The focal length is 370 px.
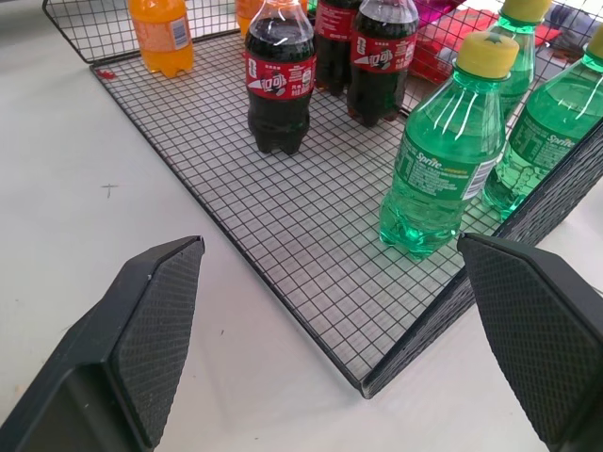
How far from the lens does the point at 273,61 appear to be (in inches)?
11.68

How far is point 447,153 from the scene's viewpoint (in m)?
0.223

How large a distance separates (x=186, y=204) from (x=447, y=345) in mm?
233

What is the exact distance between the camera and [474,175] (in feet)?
0.750

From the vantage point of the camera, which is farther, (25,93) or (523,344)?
(25,93)

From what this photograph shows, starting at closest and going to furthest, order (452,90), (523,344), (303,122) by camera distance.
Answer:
(523,344) < (452,90) < (303,122)

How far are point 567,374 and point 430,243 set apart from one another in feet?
0.738

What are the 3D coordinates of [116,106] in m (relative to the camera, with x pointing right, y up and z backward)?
(-0.200, 0.131, -0.410)

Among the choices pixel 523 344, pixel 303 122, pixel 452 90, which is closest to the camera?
pixel 523 344

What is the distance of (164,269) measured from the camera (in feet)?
0.244

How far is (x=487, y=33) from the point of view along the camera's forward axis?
0.666ft

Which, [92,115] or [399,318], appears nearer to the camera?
[399,318]

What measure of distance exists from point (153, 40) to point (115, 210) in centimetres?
22.0

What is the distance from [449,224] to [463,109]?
3.43 inches

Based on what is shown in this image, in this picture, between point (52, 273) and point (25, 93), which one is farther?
point (25, 93)

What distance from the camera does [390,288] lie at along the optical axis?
28.3 cm

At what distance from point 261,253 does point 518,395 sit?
0.758ft

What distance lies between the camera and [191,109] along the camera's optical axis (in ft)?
1.363

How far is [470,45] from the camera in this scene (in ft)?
0.653

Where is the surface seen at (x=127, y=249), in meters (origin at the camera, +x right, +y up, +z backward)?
(-0.131, -0.019, -0.287)

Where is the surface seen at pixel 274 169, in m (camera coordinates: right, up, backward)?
(-0.021, 0.053, -0.359)

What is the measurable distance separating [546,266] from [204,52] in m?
0.529

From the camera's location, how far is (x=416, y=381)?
0.779ft
